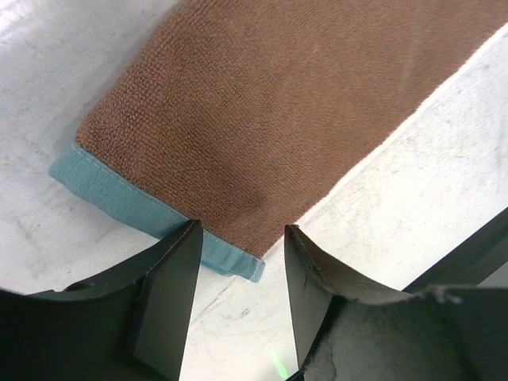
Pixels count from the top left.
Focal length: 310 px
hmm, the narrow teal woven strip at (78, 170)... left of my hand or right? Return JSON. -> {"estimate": "left"}
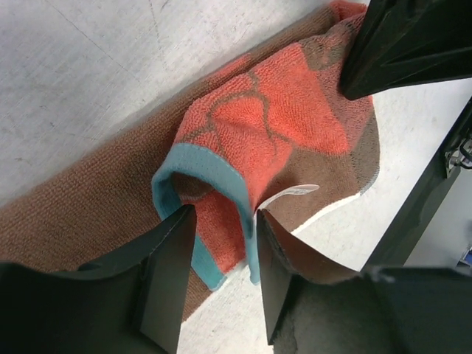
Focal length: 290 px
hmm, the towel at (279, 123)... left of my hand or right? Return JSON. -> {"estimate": "right"}
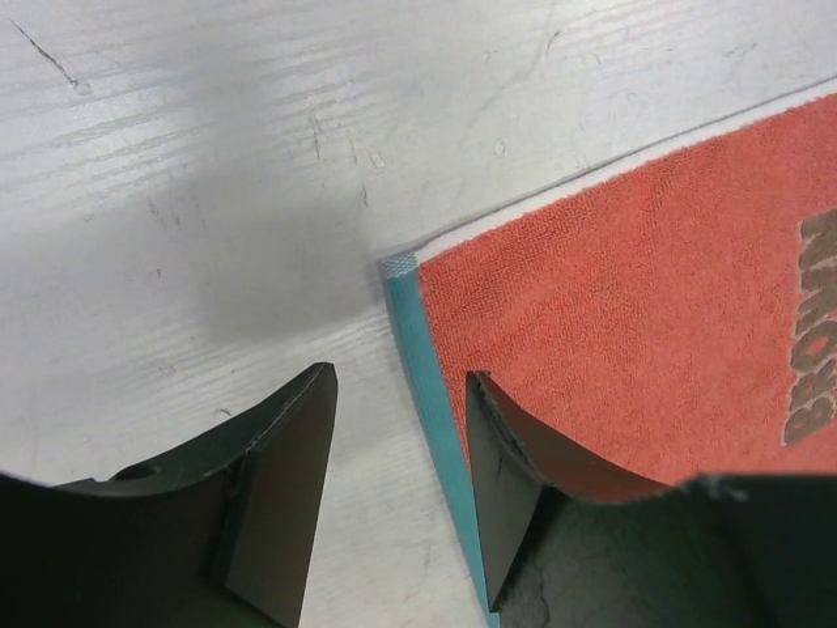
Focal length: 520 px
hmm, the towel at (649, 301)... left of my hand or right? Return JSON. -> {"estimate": "right"}
